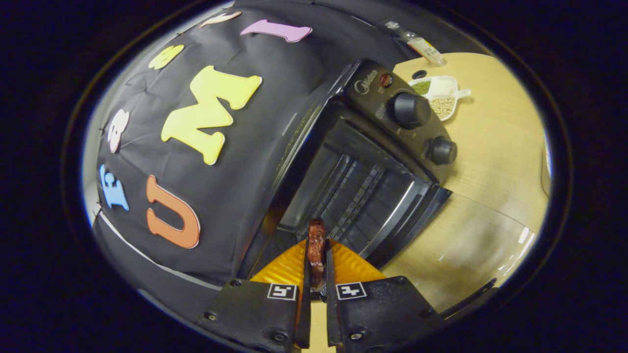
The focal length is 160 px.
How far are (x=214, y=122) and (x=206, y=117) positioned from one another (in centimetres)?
4.3

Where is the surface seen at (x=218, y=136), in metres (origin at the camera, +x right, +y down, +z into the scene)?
(-0.338, -0.164, 0.439)

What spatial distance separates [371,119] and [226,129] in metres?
0.501

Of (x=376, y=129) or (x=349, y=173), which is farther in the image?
(x=349, y=173)

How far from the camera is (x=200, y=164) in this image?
436 millimetres

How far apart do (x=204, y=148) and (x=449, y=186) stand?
653 mm

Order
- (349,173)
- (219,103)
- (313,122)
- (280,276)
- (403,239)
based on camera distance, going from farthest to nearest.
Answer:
(219,103), (349,173), (403,239), (313,122), (280,276)

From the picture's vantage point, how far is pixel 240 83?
0.406 metres

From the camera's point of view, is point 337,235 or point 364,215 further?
point 337,235

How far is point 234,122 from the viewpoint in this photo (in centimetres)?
44.3

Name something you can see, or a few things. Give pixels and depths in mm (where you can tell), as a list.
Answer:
- divided dish (441,95)
- food (316,245)
- open toaster oven (363,181): 265 mm
- table (495,142)

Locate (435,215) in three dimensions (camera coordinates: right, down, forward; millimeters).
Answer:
(163, 60, 169)

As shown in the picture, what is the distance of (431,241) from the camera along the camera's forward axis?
153mm

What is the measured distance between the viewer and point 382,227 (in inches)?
7.41

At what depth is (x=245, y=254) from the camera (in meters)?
0.122

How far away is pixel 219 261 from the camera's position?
1.583 feet

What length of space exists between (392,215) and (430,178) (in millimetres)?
74

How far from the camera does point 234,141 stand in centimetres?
45.7
